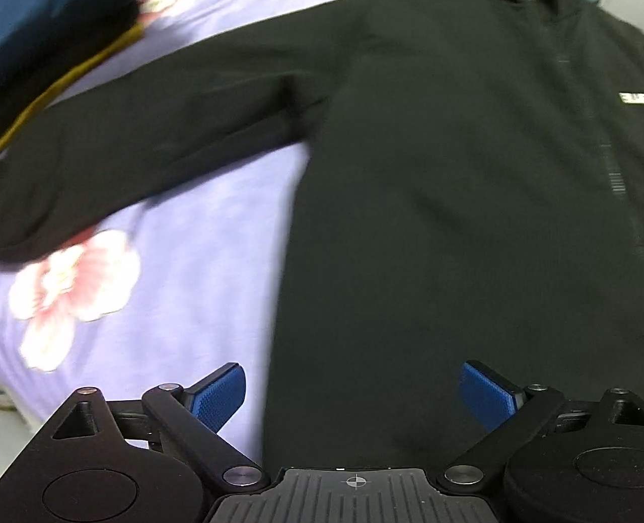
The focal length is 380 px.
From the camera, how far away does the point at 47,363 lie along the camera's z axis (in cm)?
24.3

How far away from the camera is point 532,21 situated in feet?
1.182

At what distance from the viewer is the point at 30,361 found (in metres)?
0.245

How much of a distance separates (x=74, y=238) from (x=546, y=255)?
379 mm

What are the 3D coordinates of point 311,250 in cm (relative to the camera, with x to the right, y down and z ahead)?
(-0.7, -0.7, 26.4)

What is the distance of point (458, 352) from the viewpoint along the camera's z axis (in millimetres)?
223

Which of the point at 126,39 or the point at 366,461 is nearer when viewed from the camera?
the point at 366,461

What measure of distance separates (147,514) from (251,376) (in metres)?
0.196

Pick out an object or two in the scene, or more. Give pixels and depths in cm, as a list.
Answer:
- bed (147, 326): 25.3 cm
- black jacket (464, 185): 26.5 cm
- sleeve (102, 165): 29.4 cm

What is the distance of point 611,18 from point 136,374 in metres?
0.734

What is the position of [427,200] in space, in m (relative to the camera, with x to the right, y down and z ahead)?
(0.075, -0.045, 0.264)

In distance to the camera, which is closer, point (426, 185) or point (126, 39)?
point (426, 185)

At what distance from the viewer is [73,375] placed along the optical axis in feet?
0.788

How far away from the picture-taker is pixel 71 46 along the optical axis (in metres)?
0.313

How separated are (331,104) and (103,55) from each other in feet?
1.044

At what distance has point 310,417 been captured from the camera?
0.740 feet

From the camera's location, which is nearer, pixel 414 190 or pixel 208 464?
pixel 208 464

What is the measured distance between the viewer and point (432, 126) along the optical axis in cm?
29.0
